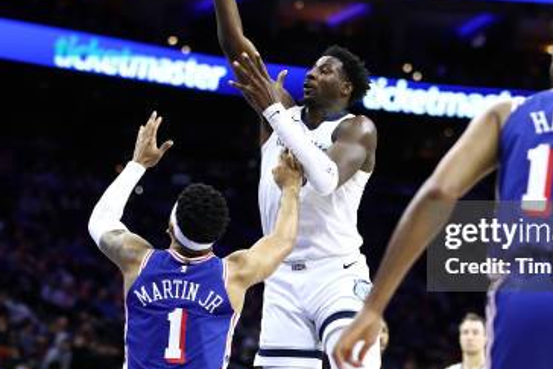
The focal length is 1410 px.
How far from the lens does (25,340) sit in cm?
1995

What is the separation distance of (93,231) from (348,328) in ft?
8.15

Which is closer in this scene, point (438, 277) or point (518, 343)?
point (518, 343)

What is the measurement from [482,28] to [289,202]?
29.2 metres

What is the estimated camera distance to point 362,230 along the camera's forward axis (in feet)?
100

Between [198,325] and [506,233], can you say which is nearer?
[506,233]

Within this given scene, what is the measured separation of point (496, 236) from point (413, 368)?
727 inches

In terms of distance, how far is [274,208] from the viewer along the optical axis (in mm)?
7160

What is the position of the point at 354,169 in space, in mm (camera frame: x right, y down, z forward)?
(388, -75, 6963)

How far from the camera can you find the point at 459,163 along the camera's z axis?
442 centimetres

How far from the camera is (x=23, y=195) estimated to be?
26.5 meters

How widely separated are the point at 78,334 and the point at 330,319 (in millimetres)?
14387

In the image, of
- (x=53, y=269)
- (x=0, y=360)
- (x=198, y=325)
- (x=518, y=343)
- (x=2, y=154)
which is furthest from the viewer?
(x=2, y=154)

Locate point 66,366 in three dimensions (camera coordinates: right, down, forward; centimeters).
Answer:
(-290, 251, 1966)

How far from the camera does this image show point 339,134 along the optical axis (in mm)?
7082

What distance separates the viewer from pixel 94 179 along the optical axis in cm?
2911

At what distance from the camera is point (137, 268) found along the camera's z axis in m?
6.28

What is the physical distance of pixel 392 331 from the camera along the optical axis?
26.8 meters

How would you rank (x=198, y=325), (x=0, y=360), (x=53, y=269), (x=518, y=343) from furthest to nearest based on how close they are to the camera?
1. (x=53, y=269)
2. (x=0, y=360)
3. (x=198, y=325)
4. (x=518, y=343)

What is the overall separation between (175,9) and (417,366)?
12.9 meters

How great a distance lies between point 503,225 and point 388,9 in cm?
3066

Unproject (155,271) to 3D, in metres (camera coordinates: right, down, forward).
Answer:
(-0.53, 0.38, 6.19)
